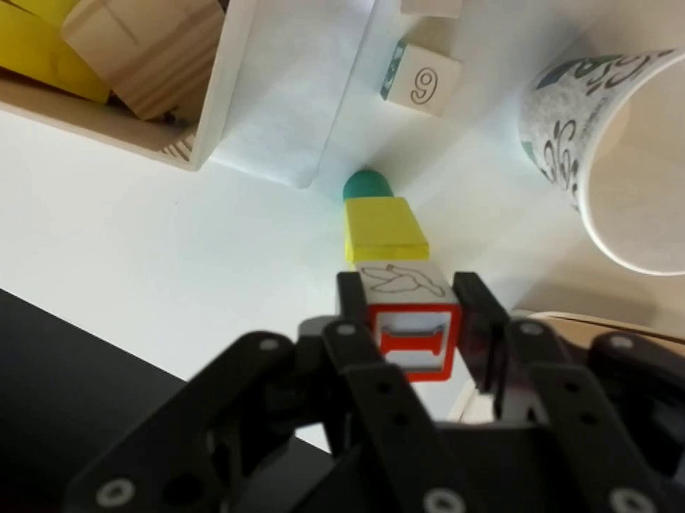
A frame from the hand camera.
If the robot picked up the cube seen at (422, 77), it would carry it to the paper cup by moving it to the right in the frame.
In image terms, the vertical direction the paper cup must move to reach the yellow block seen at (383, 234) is down.
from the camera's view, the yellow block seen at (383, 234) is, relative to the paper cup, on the left.
